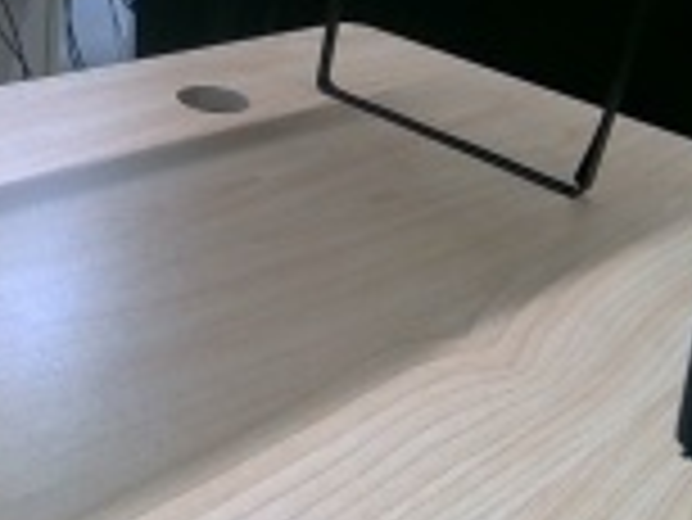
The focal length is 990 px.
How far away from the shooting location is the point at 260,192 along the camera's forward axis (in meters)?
0.67

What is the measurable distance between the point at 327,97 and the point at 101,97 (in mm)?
200

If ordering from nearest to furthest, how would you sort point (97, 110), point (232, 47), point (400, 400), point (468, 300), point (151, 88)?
point (400, 400) < point (468, 300) < point (97, 110) < point (151, 88) < point (232, 47)

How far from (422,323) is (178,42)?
149.7cm

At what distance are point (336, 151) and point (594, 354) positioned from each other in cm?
27.1

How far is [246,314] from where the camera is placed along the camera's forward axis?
531 millimetres

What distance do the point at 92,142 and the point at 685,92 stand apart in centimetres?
82.2

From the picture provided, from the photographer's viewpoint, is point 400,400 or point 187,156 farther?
point 187,156

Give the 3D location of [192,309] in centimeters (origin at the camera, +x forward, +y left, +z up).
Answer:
(52.3, 8.3, -2.7)

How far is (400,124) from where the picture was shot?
83.1 centimetres

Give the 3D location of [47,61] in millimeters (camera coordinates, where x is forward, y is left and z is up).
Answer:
(2098, 662, 444)

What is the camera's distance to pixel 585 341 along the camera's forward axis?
1.880ft

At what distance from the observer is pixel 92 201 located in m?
0.61

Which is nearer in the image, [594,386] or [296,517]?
[296,517]

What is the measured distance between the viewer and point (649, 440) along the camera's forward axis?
501mm

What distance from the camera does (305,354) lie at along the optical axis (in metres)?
0.51

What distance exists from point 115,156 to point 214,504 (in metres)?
0.35

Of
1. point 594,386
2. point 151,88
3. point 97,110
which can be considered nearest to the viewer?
point 594,386

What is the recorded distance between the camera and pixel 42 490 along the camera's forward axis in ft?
1.26

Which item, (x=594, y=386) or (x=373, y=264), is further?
(x=373, y=264)

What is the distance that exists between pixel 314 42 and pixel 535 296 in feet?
1.60

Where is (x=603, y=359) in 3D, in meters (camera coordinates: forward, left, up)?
(0.561, -0.130, -0.051)

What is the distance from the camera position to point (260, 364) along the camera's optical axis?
494mm
